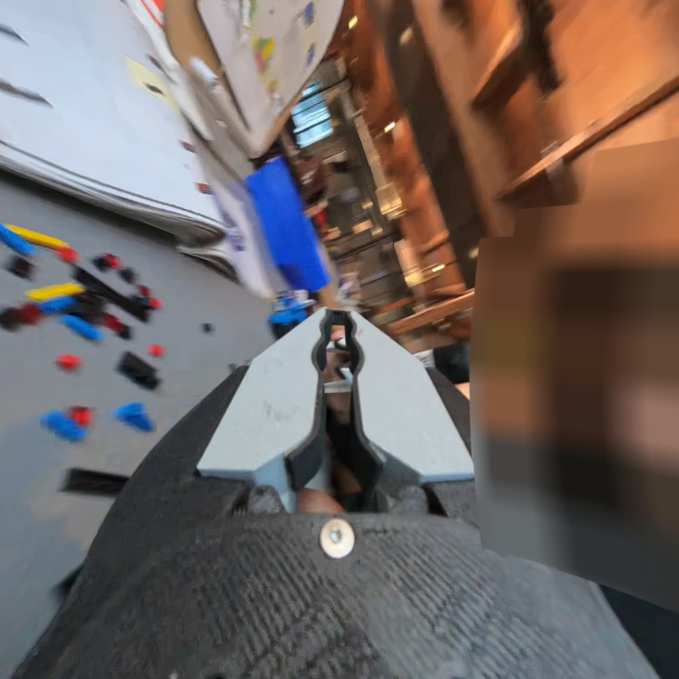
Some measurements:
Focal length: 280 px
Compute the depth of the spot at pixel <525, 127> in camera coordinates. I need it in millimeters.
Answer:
Approx. 3403mm
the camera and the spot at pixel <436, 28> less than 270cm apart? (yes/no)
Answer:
No
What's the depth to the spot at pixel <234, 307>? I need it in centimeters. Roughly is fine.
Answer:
Approx. 34cm
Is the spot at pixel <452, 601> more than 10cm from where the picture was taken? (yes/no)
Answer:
No
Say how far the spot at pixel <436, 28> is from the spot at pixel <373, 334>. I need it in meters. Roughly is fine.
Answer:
Approx. 5.52m
